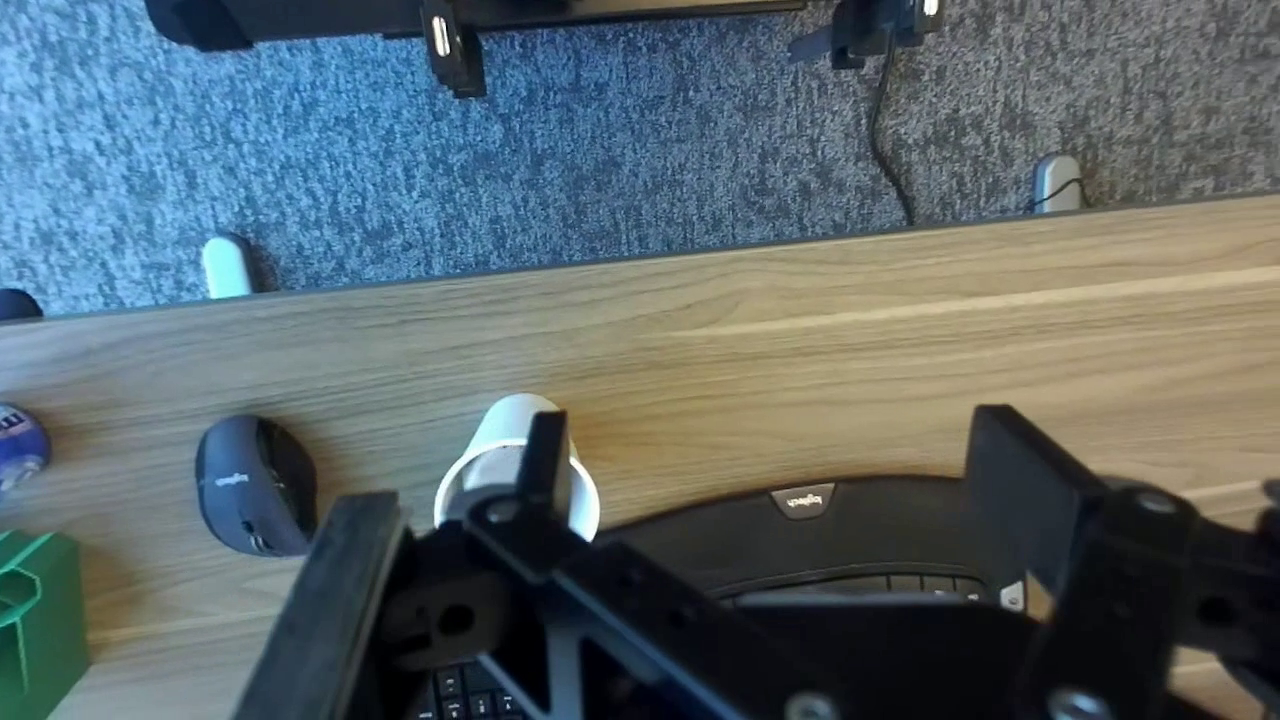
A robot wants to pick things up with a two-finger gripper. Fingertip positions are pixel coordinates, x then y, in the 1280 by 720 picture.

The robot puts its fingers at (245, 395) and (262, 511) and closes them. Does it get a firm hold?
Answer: No

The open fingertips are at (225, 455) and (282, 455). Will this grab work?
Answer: No

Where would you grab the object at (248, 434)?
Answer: [[189, 484], [321, 451]]

